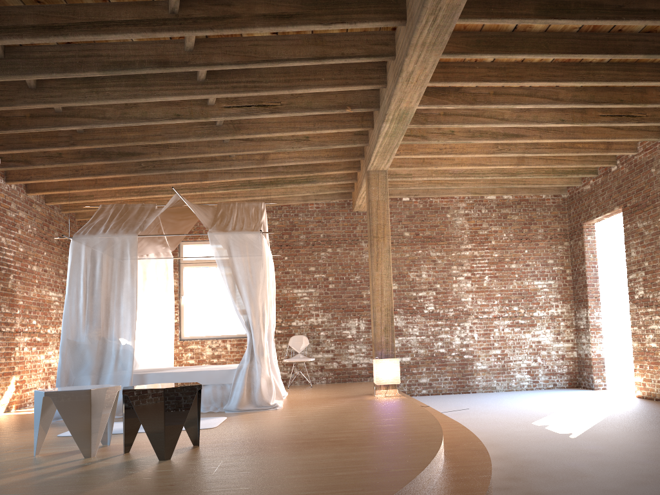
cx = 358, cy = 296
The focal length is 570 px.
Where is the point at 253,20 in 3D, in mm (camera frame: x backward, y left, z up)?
(-4580, 853, 2227)

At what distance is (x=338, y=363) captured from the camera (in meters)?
10.3

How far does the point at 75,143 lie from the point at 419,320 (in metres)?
6.28

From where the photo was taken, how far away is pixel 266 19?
4.59 meters

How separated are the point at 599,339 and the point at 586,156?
10.7ft

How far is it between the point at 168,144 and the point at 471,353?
6334mm

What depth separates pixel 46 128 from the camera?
6.10 meters

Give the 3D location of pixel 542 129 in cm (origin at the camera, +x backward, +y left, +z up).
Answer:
(-784, -253, 231)

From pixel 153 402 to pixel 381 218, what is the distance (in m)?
4.73

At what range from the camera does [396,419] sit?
17.5ft

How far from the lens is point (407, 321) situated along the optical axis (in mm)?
10490

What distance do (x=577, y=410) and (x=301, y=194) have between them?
560cm

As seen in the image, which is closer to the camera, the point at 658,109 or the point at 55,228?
the point at 658,109

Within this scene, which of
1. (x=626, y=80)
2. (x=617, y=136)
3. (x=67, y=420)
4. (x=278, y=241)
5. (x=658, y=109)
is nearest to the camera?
(x=67, y=420)

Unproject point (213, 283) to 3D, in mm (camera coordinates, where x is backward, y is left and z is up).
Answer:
(-10321, 2639, 243)

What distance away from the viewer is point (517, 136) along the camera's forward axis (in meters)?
7.80

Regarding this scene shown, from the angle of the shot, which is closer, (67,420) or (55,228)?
(67,420)

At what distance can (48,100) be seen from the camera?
218 inches

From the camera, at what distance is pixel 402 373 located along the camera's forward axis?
10405 millimetres

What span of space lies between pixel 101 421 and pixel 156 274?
458cm

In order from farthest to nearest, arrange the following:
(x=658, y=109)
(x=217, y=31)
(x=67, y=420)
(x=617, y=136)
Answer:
(x=617, y=136) > (x=658, y=109) > (x=217, y=31) > (x=67, y=420)

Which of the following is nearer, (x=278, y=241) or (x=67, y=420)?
(x=67, y=420)

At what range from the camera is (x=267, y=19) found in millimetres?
4593
